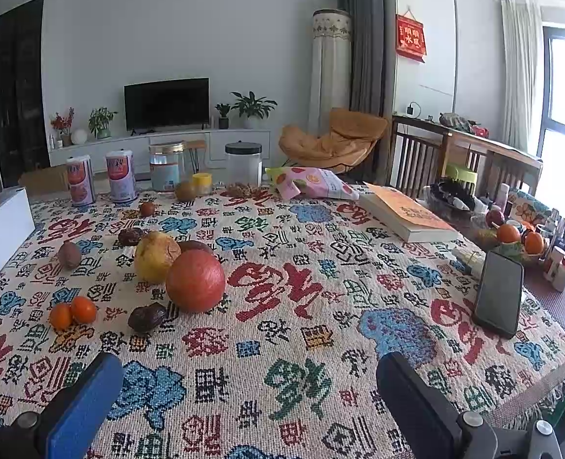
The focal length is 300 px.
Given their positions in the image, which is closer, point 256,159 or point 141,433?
point 141,433

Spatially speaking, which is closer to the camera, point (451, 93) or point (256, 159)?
point (256, 159)

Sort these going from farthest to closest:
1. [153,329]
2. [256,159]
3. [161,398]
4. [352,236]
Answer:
[256,159] > [352,236] > [153,329] > [161,398]

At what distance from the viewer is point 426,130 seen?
2108 millimetres

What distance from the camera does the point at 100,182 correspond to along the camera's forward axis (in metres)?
2.365

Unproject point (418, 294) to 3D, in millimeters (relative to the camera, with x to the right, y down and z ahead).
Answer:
(192, 85, 383)

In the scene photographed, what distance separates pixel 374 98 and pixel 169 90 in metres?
1.951

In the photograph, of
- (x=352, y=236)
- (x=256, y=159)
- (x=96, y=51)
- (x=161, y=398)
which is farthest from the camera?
(x=96, y=51)

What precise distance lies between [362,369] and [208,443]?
0.159 meters

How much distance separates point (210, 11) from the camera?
7.893 feet

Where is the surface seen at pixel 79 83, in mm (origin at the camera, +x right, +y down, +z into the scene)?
(-2029, -1625, 2347)

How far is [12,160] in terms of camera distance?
2.304m

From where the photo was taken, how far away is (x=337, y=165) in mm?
2047

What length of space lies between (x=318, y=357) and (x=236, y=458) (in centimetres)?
12.9

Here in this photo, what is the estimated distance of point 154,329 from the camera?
289 mm

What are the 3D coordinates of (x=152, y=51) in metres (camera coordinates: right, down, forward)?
(-1.223, -1.851, 2.445)

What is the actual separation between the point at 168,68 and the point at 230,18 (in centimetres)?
81.6

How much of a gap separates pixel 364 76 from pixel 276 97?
3.047 ft

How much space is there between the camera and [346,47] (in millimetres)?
2515

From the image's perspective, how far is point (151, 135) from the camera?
268.0cm

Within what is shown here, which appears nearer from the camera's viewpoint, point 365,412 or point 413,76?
point 365,412

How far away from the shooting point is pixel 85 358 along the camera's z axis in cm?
23.3

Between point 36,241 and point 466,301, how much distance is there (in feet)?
2.492
